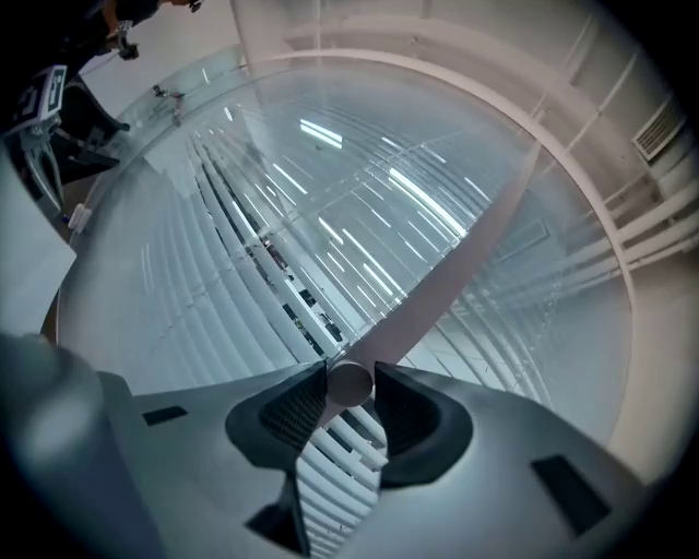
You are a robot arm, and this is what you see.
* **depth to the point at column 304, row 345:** 15.5 cm
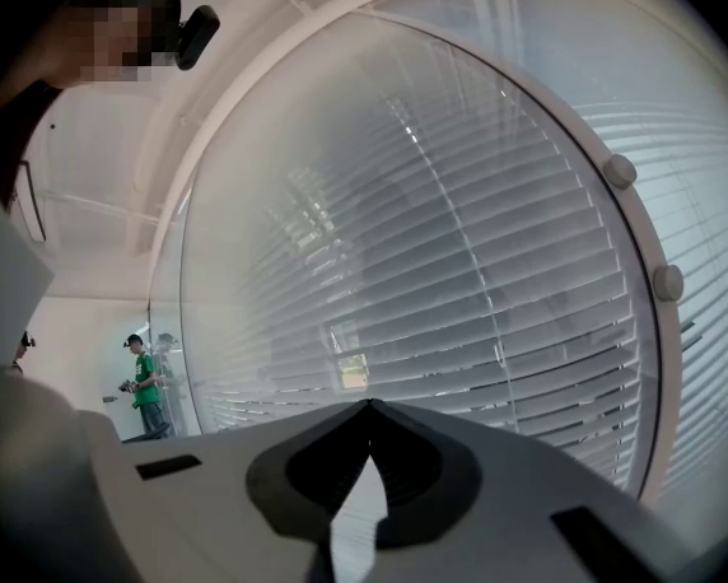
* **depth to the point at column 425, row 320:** 19.4 cm
